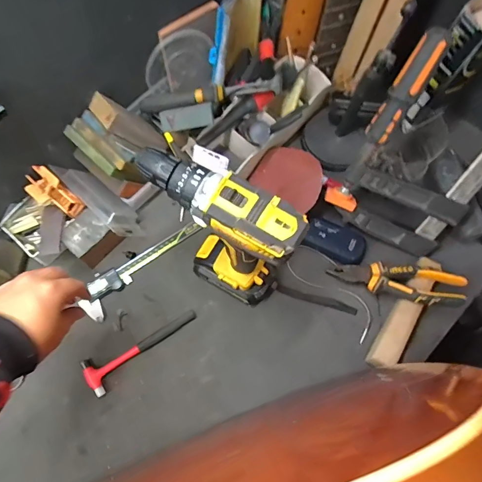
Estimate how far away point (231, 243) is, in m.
0.427
